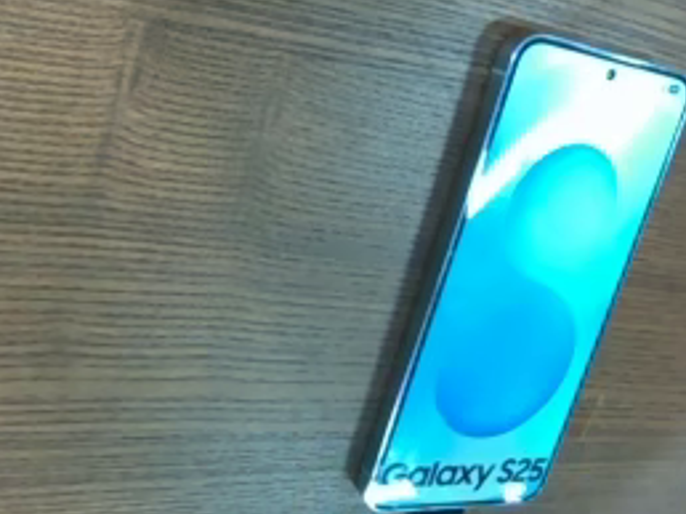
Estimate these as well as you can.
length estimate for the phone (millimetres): 142
